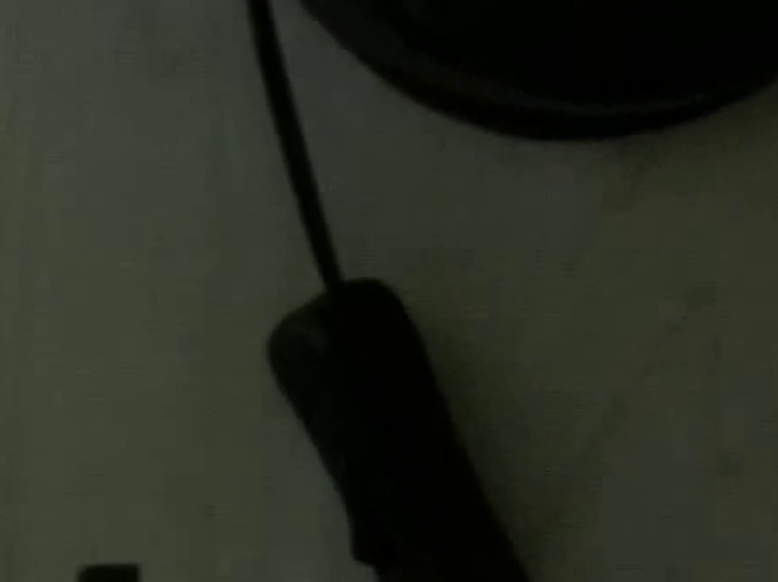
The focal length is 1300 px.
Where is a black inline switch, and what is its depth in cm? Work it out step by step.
Location: (352, 366)
Edge pixels: (347, 507), (466, 454)
Apparent size = sqrt((466 - 347)^2 + (507 - 454)^2) = 130 px
Physical size ≈ 1.8 cm
Depth = focal length * physical size / apparent size = 1300 * 1.8 / 130 = 18.0 cm
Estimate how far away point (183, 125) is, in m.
0.192
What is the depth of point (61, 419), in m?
0.195
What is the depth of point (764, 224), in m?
0.201
